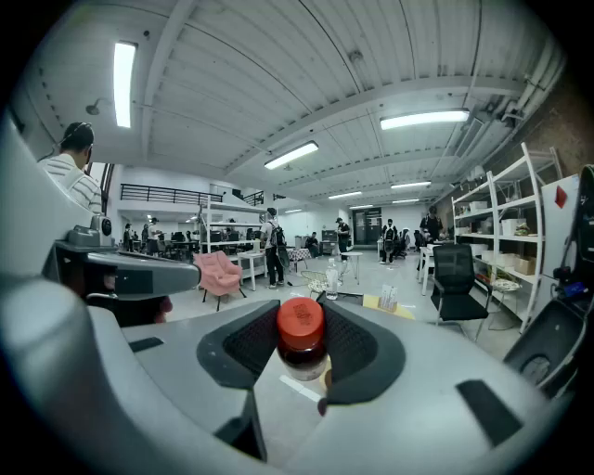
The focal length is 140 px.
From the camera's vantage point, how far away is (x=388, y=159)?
272.1 cm

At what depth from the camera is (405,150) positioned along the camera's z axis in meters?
2.387

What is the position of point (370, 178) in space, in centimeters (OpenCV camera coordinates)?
(230.4, -175.1, 415.7)

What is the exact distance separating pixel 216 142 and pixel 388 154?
12.063ft

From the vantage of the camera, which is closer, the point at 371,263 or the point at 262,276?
the point at 262,276

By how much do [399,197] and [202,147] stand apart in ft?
20.911

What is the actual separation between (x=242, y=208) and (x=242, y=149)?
1.397 m

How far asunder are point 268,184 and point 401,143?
3.925 meters

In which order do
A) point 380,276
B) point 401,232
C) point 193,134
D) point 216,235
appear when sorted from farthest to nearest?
1. point 401,232
2. point 380,276
3. point 216,235
4. point 193,134

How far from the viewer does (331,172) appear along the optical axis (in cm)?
365.5

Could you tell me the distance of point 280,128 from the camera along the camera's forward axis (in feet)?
6.673

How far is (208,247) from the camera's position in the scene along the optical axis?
8.171 feet

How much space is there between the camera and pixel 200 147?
7.411ft

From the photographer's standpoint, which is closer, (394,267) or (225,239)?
(225,239)

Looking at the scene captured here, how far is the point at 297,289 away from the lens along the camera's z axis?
2748 mm

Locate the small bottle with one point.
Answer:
(300, 339)

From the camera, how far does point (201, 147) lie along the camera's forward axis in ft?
7.454

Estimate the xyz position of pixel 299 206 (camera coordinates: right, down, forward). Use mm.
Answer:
(-61, -1037, 5647)
